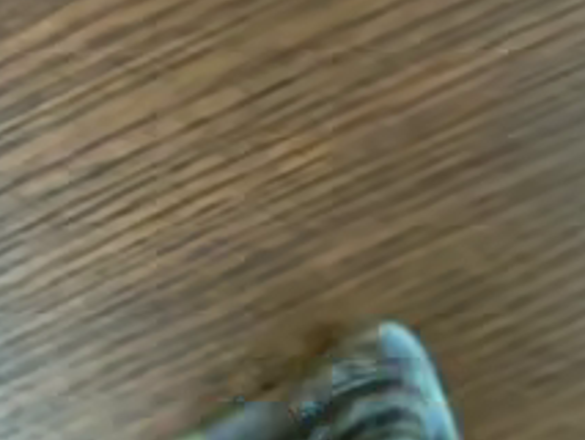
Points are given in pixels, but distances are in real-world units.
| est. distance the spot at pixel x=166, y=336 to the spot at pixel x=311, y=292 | 0.019m |
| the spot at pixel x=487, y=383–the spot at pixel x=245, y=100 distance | 0.045m |
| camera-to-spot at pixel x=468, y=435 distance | 0.110m |
